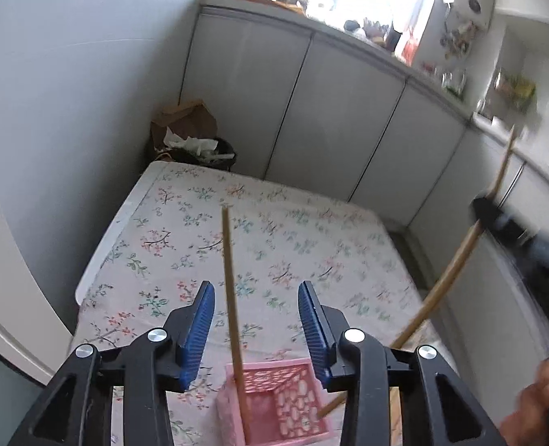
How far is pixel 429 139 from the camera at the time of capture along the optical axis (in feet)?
2.974

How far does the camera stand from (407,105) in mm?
822

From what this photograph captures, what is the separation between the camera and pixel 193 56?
2.326 feet

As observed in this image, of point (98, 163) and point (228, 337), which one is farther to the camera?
point (98, 163)

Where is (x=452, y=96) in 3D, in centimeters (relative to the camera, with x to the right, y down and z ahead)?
(76.4, -53.3, 76.1)

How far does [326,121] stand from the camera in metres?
0.880

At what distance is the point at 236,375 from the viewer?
16.1 cm

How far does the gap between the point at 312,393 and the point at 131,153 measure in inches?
25.48

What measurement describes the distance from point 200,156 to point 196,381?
54.9cm

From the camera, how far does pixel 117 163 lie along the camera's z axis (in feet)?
1.616

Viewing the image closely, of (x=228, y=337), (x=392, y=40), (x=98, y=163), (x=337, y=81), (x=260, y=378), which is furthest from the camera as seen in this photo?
(x=392, y=40)

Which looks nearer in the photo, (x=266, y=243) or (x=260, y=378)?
(x=260, y=378)

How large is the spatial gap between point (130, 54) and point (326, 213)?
22.10 inches

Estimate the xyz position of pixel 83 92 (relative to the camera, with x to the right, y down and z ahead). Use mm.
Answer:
(-304, -215, 276)

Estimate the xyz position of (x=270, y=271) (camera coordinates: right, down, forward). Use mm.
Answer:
(-7, 76, 391)

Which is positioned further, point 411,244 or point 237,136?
point 411,244

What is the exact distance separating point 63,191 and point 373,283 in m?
0.582

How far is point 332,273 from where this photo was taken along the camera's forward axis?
43.1cm

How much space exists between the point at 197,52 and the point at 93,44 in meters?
0.558

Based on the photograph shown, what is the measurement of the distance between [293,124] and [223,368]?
84.2cm

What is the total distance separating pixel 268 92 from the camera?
811mm

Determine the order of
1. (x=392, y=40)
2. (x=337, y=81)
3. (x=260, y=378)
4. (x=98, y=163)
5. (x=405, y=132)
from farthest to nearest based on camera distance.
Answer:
(x=392, y=40)
(x=405, y=132)
(x=337, y=81)
(x=98, y=163)
(x=260, y=378)

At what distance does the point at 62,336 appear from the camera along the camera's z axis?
0.182 m
